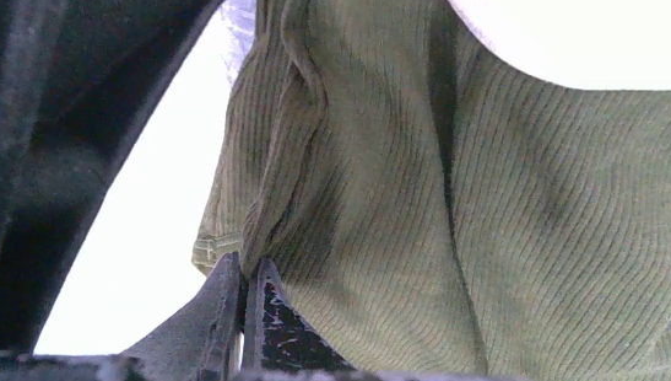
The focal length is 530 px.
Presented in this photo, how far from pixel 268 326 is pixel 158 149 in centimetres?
11.0

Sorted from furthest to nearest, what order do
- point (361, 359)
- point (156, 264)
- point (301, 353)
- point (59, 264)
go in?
point (156, 264)
point (361, 359)
point (301, 353)
point (59, 264)

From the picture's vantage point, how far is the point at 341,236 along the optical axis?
168mm

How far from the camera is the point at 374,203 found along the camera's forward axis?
16.2 centimetres

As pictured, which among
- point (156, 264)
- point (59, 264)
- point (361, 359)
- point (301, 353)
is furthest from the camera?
point (156, 264)

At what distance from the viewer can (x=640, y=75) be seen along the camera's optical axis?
0.428ft

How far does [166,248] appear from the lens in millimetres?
200

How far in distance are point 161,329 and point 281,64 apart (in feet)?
0.293

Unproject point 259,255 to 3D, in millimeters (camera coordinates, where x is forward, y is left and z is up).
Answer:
(164, 24, -20)

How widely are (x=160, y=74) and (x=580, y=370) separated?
14.5cm

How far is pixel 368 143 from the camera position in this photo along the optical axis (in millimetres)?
156

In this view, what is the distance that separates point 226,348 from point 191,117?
0.355 feet

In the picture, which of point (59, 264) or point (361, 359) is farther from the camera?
point (361, 359)

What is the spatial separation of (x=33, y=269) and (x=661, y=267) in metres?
0.146

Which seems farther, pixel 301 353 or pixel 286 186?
pixel 286 186

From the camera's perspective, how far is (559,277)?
14.9cm

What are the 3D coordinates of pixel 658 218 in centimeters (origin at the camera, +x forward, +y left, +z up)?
(14.3, -8.1, -0.7)

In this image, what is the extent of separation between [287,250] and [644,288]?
9.9 cm

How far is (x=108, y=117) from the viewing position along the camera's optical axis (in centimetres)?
6.5

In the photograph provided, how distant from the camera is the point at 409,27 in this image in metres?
0.144

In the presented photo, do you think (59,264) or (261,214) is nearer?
(59,264)

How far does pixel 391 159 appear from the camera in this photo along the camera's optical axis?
0.156m

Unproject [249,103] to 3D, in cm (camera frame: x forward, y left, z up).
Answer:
(16.0, 2.6, 2.6)
